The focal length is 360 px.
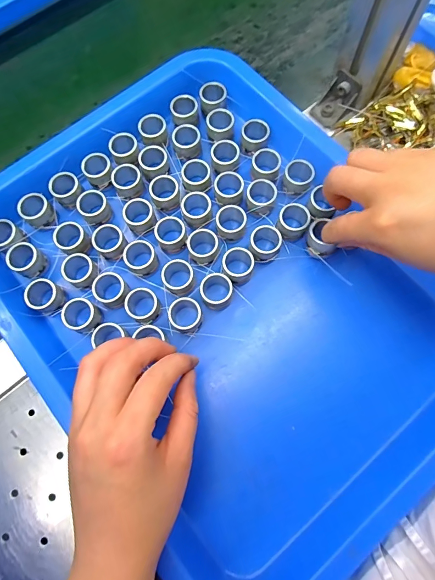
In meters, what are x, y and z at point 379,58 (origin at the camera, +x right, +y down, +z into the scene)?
(0.132, -0.189, 0.292)

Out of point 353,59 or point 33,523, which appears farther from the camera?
point 353,59

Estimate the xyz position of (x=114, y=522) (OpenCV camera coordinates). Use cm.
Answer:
(-5.1, 11.4, 17.6)

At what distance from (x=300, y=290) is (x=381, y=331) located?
7.1 centimetres

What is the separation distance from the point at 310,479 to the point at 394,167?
219mm

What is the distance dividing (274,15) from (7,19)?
29.9 cm

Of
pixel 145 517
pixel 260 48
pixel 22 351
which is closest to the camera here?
pixel 145 517

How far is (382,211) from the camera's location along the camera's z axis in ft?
0.707

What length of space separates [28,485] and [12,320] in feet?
0.401

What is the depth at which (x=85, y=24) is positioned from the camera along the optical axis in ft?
1.294

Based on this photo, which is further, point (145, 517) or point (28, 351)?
point (28, 351)

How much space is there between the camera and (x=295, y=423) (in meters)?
0.268

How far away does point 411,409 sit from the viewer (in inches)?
10.55

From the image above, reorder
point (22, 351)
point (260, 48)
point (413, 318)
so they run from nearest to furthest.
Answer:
point (22, 351)
point (413, 318)
point (260, 48)

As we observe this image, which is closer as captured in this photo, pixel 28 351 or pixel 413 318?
pixel 28 351

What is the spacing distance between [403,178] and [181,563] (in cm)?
27.0

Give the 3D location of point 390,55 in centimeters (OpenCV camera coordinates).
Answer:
(14.2, -19.2, 29.4)

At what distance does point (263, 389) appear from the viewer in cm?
27.5

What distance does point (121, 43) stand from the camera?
0.386m

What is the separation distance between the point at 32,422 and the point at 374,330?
0.276 meters

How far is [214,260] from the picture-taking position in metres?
0.296

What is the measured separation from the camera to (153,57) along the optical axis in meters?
0.383

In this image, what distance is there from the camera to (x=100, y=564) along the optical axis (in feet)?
0.584
